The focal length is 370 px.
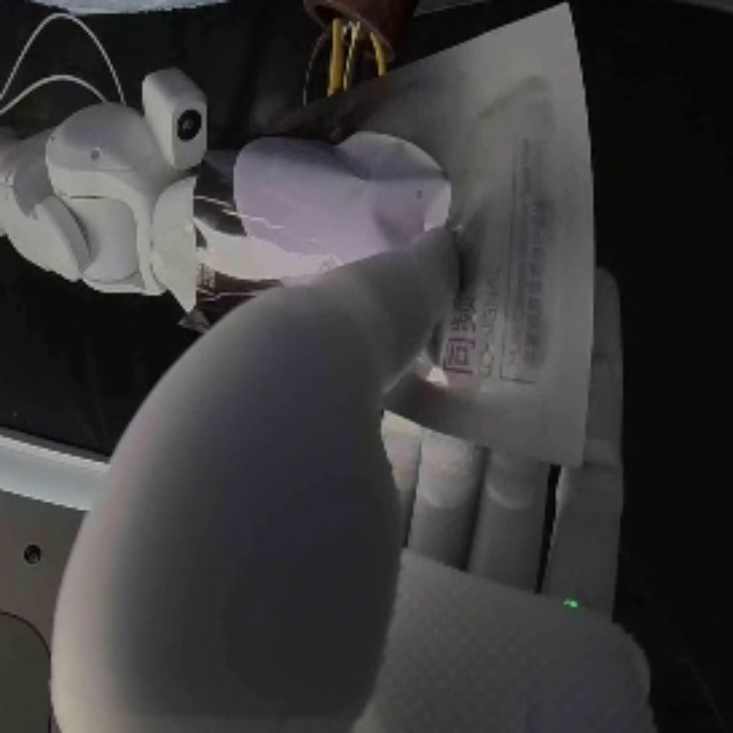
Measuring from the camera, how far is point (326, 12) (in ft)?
0.84

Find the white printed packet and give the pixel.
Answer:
[532,240]

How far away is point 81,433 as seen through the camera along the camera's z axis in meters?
1.22

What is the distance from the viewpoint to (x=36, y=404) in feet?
3.52

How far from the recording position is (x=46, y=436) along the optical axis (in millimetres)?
1154

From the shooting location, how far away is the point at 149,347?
1185 millimetres

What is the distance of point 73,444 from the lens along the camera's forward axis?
122.3cm

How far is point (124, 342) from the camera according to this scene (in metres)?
1.14

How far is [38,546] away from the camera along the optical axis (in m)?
0.94

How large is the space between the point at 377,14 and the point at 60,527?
63.01 inches

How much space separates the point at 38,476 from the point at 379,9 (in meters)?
1.69

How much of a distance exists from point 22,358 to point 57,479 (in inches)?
16.78

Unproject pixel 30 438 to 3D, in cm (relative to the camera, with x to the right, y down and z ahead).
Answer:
(-141.2, 24.6, 110.6)

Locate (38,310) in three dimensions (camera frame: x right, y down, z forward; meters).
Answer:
(-1.139, -0.165, 0.936)
